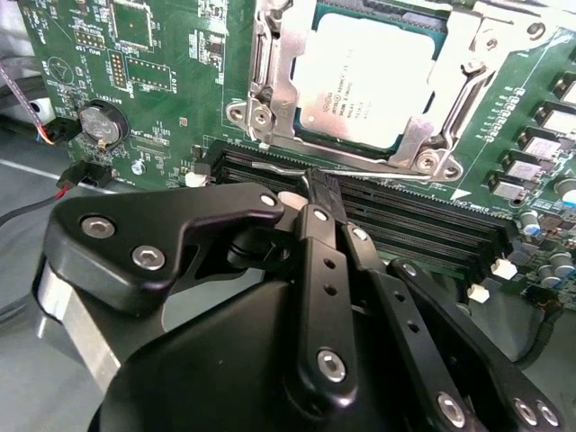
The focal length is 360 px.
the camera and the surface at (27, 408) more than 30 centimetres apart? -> No
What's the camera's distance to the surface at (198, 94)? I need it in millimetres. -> About 152 millimetres
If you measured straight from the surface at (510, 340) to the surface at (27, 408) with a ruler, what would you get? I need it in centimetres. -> About 20.5 centimetres
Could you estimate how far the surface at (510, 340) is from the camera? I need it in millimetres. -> About 172 millimetres
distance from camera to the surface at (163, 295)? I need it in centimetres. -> About 7.1 centimetres
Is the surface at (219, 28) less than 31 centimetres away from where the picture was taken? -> Yes
